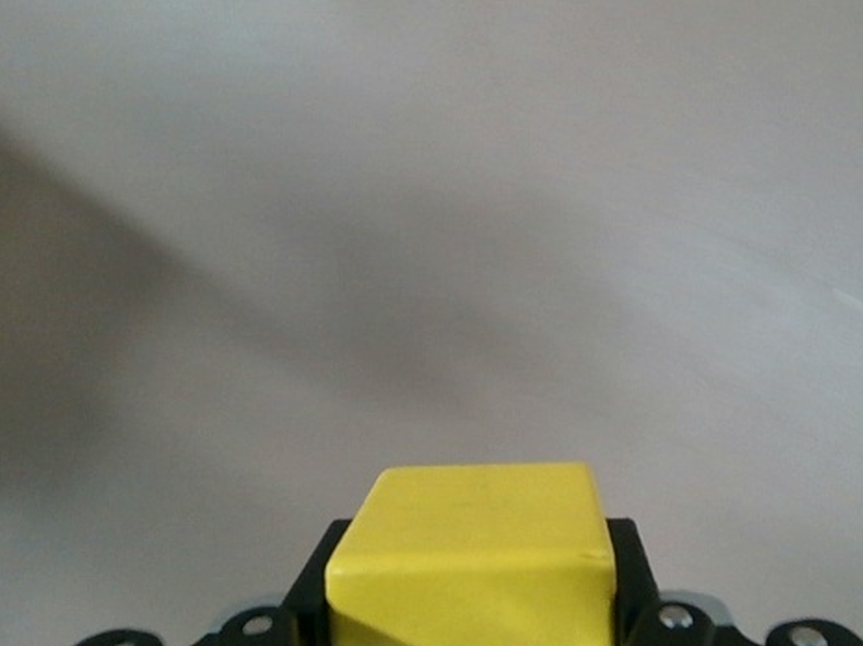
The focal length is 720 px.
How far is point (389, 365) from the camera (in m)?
0.375
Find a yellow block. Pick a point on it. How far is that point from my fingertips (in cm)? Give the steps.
Where the fingertips would meet: at (483, 552), depth ≈ 16.4 cm
Yellow block: at (471, 576), depth ≈ 12.1 cm
Forward = object depth − fingertip depth = 12.1 − 16.4 = -4.3 cm
Right of the fingertips ≈ 0.1 cm
Down from the fingertips ≈ -1.1 cm
Distance = √(forward² + right² + down²) = √((-4.3)² + 0.1² + (-1.1)²) = 4.4 cm
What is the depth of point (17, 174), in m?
0.384
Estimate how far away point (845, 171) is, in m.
0.350
